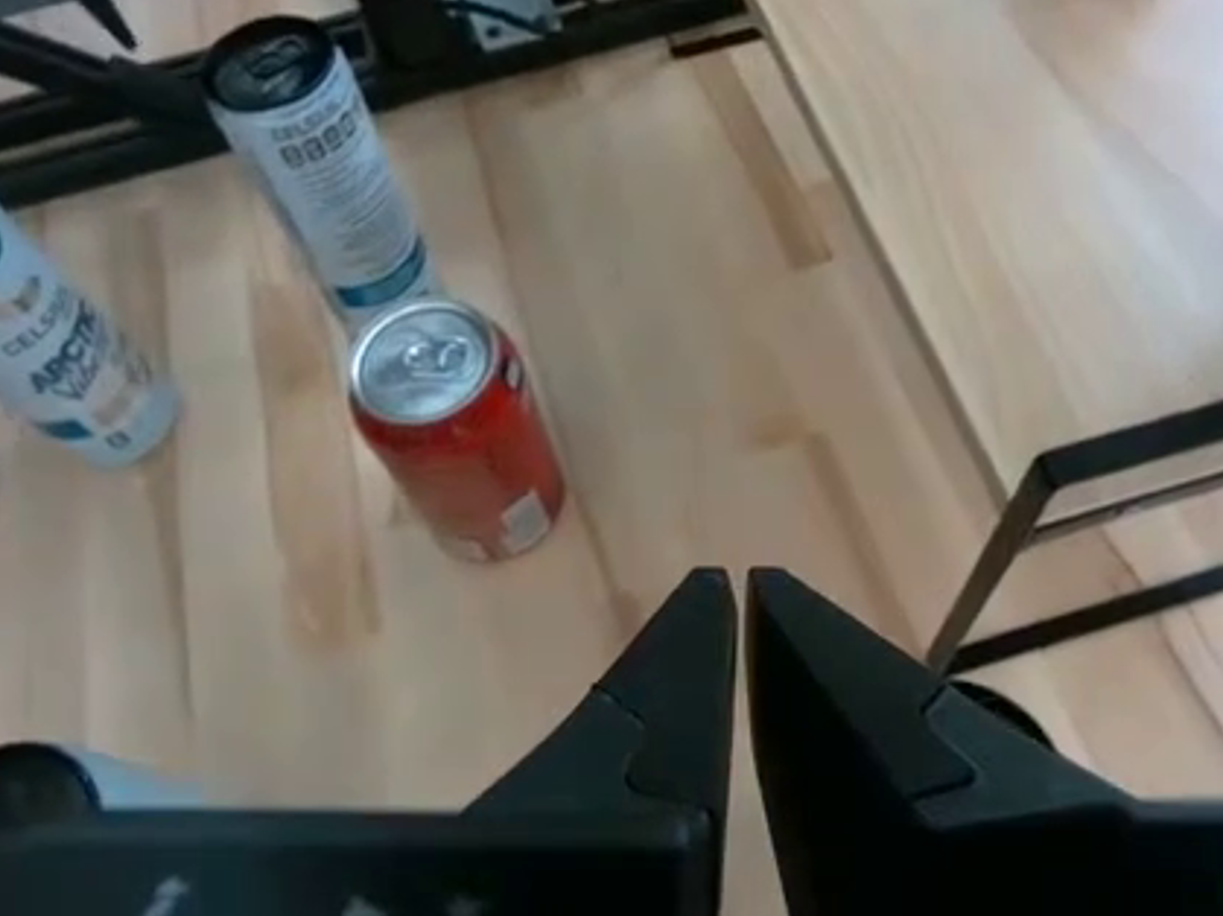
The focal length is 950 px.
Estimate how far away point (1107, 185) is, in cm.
32.3
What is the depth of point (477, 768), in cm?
38.9
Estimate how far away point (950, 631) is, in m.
0.359
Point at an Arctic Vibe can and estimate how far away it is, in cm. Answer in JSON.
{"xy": [290, 109], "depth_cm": 36.2}
